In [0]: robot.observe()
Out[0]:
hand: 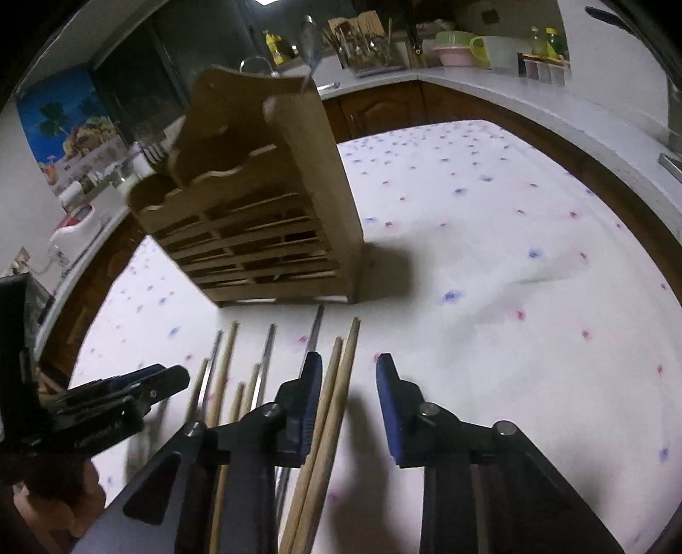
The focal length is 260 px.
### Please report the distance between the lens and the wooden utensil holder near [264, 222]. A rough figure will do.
6 inches.

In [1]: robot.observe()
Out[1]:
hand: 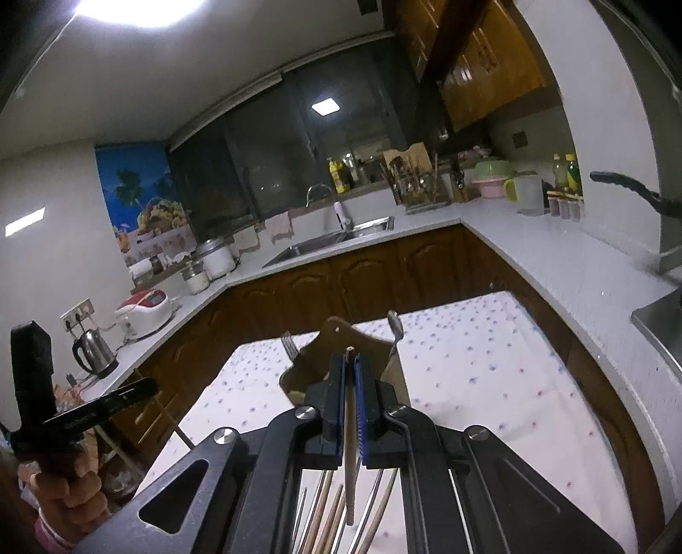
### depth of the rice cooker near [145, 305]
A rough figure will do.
40 inches.

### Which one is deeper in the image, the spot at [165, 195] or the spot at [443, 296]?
The spot at [165, 195].

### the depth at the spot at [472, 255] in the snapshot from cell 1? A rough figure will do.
46 inches.

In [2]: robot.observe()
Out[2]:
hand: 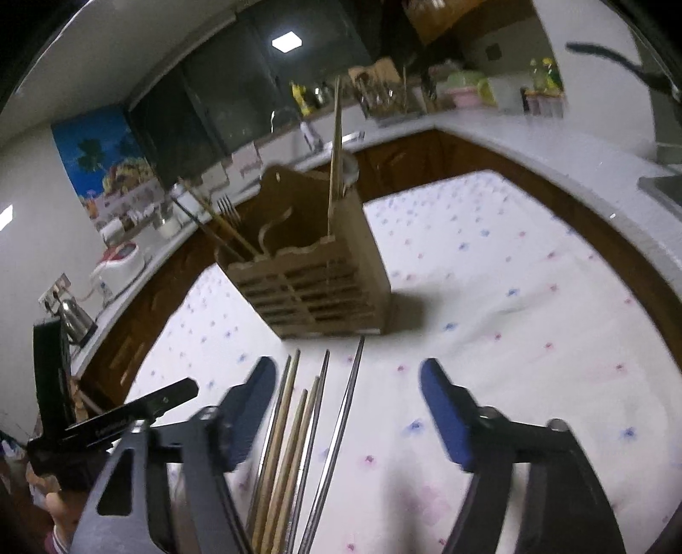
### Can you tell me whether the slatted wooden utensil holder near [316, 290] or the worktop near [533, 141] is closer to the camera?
The slatted wooden utensil holder.

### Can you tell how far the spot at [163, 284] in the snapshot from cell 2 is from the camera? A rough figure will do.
43 inches.

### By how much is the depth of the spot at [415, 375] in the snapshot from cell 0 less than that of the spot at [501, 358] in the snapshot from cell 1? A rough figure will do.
10 inches.

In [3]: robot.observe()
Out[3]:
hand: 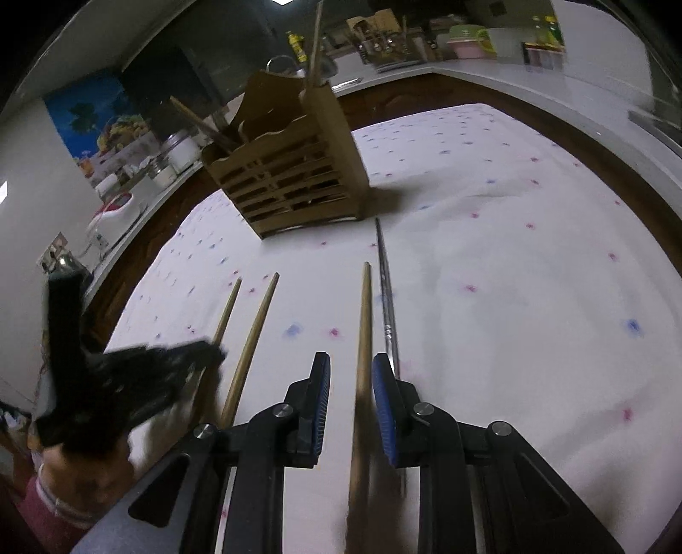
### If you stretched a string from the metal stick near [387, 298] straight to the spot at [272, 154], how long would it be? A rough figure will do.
7 inches.

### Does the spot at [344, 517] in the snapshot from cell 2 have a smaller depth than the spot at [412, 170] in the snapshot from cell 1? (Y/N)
Y.

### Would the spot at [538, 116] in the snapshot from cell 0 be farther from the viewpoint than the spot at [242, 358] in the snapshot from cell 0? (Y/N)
Y.

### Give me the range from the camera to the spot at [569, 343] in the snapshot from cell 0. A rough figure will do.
4 inches.

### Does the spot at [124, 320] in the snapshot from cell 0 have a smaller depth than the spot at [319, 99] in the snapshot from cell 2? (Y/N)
Y.

